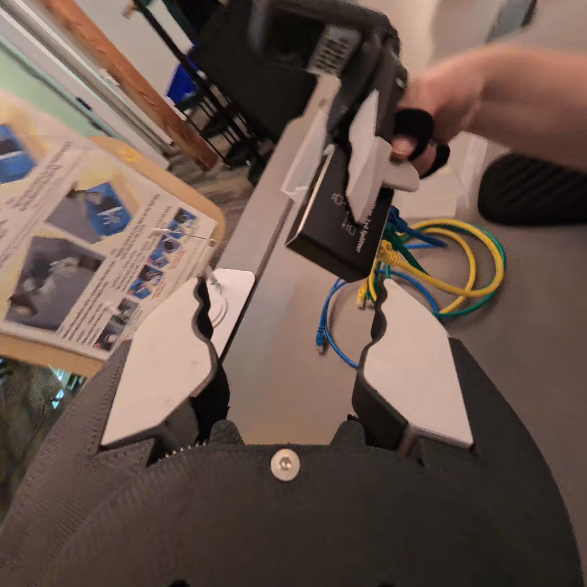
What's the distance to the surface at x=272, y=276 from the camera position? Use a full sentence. From where the picture was taken, the surface at x=272, y=276 is about 531 millimeters away.
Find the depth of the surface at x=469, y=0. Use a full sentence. Seen from the camera, the surface at x=469, y=0 lies at a depth of 624 millimeters.
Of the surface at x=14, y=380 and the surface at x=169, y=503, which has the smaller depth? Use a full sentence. Looking at the surface at x=14, y=380 and the surface at x=169, y=503, the camera sits closer to the surface at x=169, y=503.
